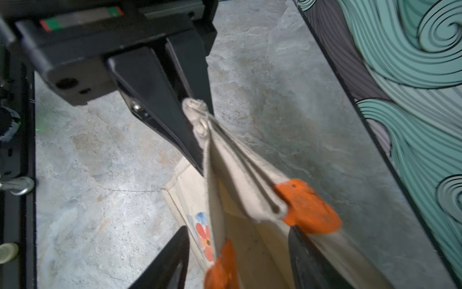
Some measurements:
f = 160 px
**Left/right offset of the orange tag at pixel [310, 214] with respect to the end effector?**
39mm to the right

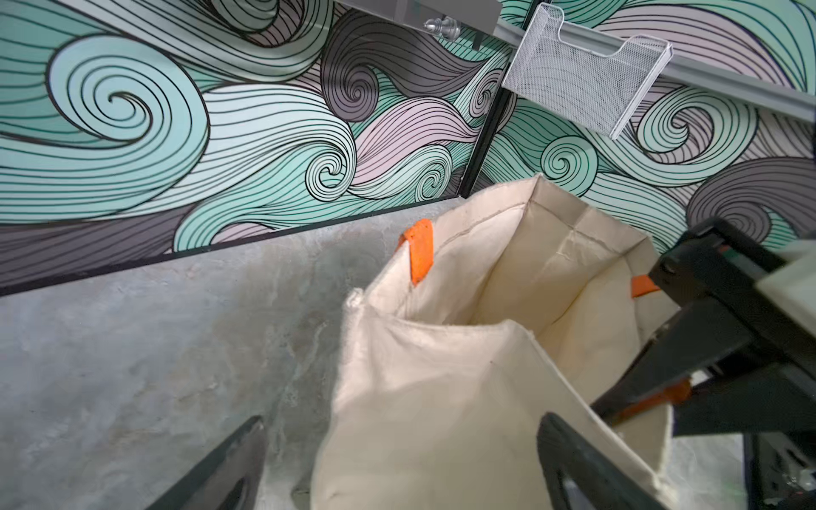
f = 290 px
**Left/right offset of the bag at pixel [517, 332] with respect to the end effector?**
53mm to the right

